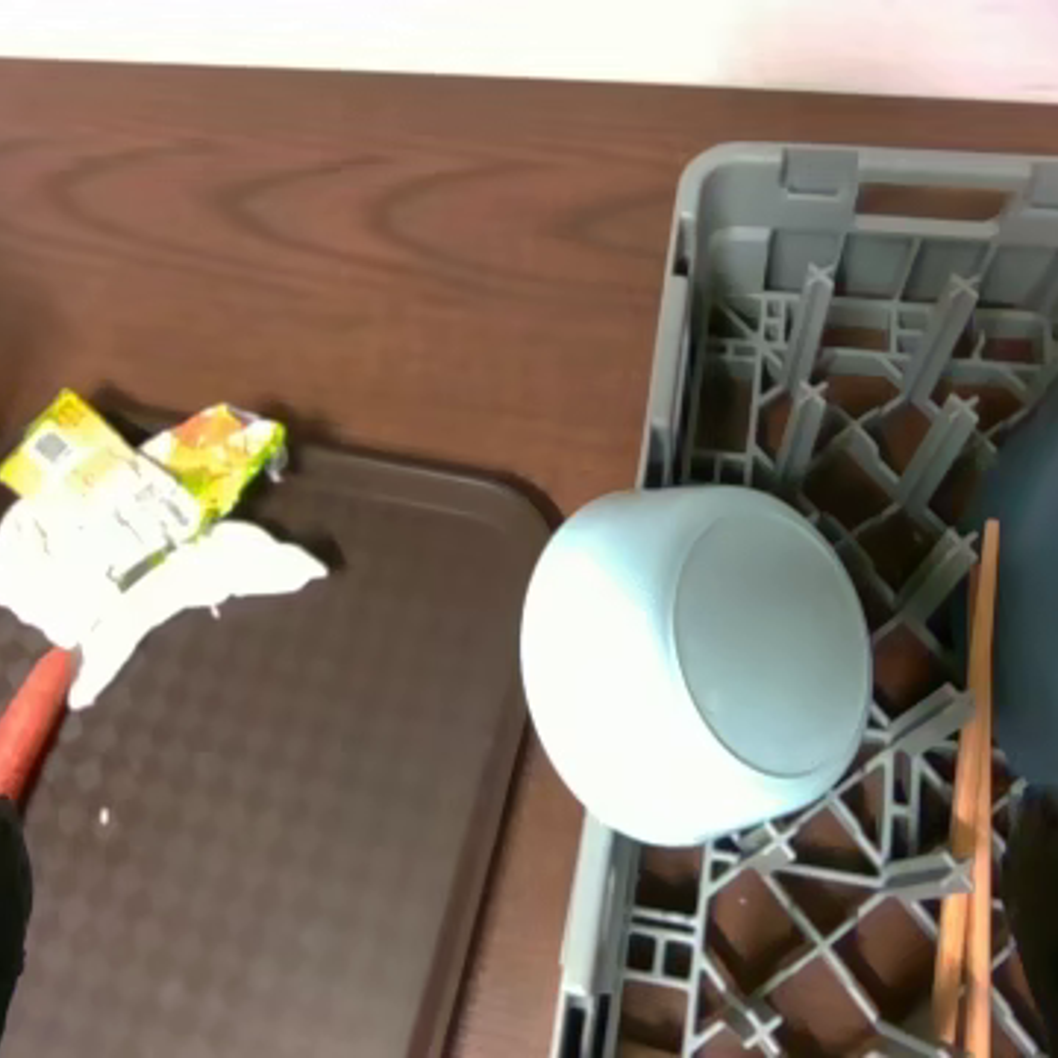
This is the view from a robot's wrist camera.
| gripper opening for the white bowl seen at (695, 633) | 0.110 m |
| the white bowl seen at (695, 633) depth value | 0.269 m |
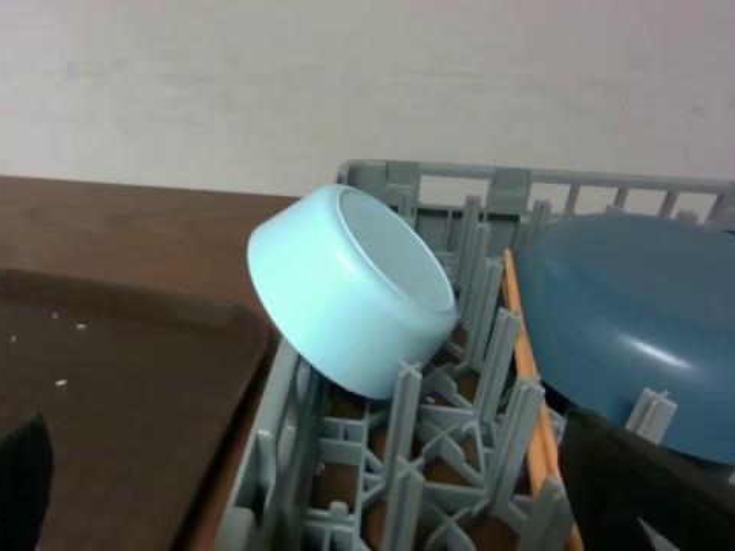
| the white bowl seen at (348, 276) depth value | 0.219 m |
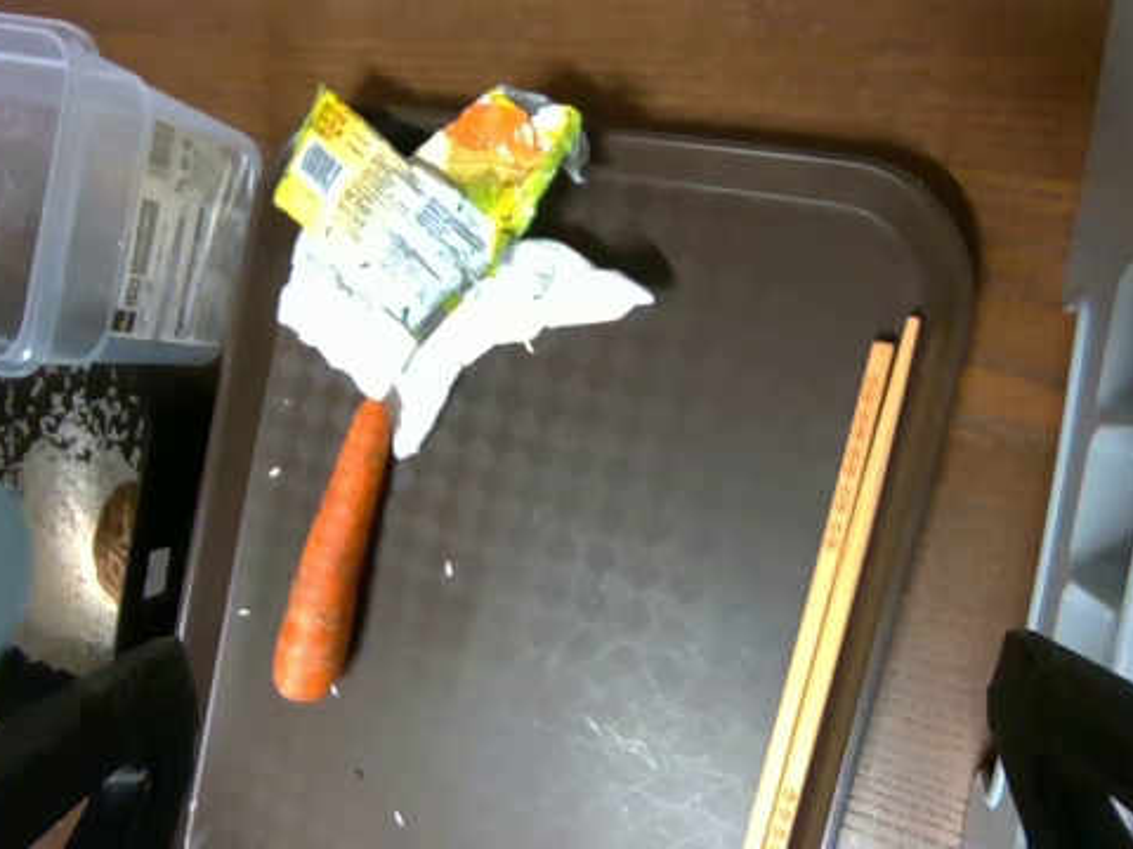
| the orange carrot seen at (322, 593) depth value | 0.317 m |
